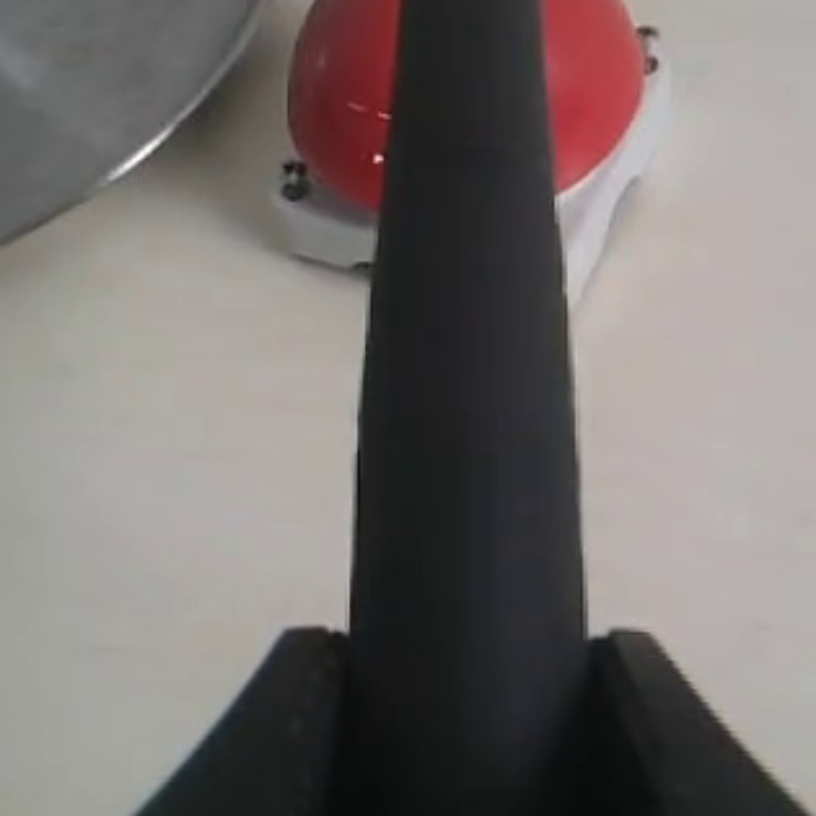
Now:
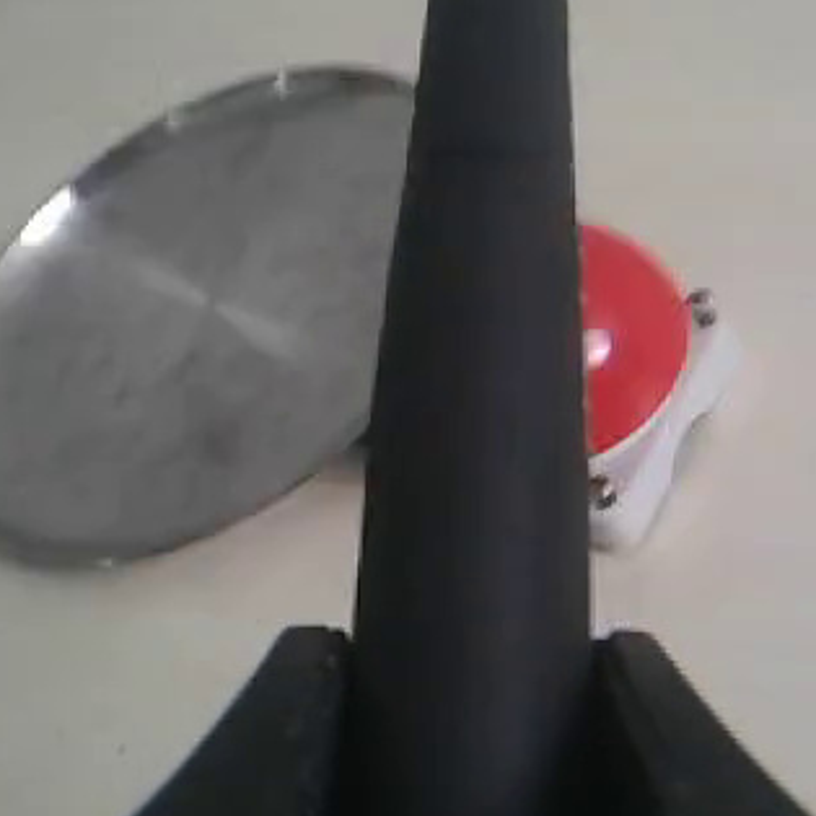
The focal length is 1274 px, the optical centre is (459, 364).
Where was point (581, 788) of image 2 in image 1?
on the gripper
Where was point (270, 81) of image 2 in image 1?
out of view
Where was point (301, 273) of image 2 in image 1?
out of view
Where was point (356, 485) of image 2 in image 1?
[87, 254]
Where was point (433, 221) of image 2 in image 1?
moved
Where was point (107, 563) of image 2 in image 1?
out of view
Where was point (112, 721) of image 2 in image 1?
out of view
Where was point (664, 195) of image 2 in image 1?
out of view
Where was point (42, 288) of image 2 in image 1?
out of view
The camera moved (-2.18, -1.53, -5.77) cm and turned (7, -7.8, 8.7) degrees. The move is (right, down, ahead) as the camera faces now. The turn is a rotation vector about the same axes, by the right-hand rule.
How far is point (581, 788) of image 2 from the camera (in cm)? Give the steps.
In image 1: it moves with the camera, so can't triangulate
Depth ≈ 10.4 cm
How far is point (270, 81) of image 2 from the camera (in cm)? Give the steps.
In image 1: out of view, so can't triangulate
Depth ≈ 59.3 cm
